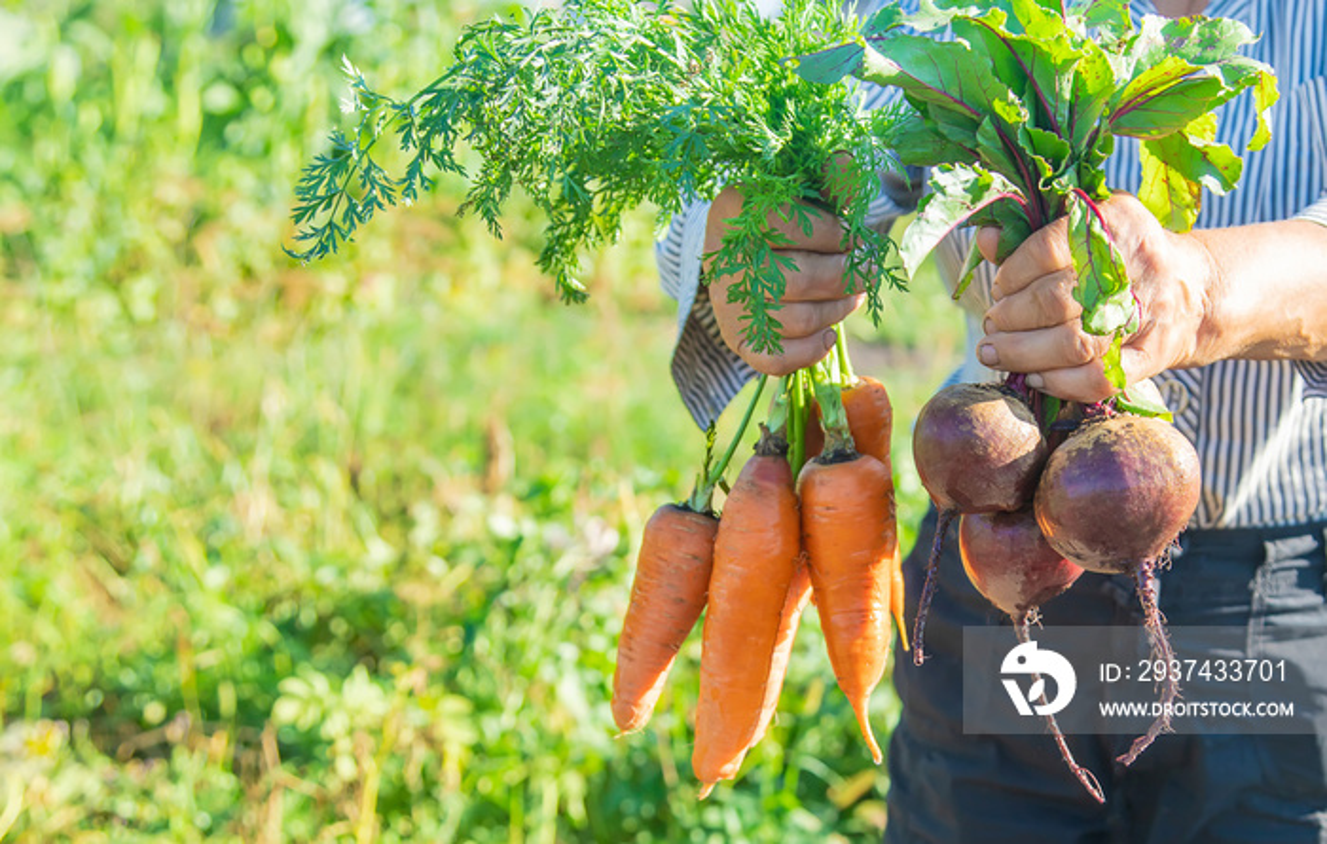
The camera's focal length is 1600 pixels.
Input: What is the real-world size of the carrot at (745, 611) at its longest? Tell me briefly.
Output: 0.203 m.
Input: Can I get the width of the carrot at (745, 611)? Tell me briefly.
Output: 0.041 m, roughly.
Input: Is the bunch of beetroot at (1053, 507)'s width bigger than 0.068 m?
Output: yes
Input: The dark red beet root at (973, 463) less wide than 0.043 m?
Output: no
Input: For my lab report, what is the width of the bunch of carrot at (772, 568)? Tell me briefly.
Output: The bunch of carrot at (772, 568): about 0.156 m.
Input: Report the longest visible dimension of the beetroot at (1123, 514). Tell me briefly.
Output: Around 0.149 m long.
